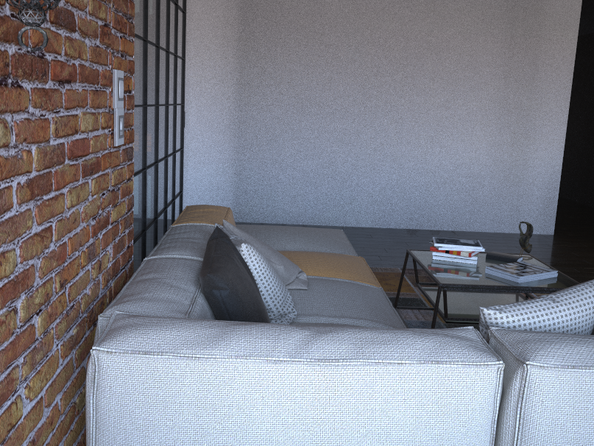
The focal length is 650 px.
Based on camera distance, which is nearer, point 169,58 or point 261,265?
point 261,265

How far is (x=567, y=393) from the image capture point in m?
1.63

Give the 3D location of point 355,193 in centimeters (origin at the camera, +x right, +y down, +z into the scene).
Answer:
(61, -30, 678)

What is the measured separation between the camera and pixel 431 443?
5.28 ft

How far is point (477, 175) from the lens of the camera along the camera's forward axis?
22.3ft

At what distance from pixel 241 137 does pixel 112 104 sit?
4.46 m

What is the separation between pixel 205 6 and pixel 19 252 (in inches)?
214

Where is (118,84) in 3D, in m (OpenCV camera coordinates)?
(-0.60, -0.47, 2.20)

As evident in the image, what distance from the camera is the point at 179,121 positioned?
5.43 m

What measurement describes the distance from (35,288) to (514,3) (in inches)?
242

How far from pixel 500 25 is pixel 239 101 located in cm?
271

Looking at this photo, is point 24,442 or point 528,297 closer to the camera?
point 24,442

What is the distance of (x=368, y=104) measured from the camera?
6620 mm

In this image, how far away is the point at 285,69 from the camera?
6516 mm

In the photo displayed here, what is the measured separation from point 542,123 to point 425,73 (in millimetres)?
1317

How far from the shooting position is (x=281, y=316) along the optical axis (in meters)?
2.57

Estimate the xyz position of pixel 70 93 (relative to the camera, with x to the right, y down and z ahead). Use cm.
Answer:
(-60, -34, 171)

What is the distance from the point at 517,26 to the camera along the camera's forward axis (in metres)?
6.54

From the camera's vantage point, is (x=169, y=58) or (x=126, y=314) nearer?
(x=126, y=314)

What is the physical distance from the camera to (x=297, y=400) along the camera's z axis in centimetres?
159

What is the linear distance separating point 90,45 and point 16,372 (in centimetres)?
98

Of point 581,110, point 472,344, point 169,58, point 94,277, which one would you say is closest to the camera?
point 472,344

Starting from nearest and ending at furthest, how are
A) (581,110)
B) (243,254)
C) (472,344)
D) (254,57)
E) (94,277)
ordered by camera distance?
(472,344) < (94,277) < (243,254) < (254,57) < (581,110)
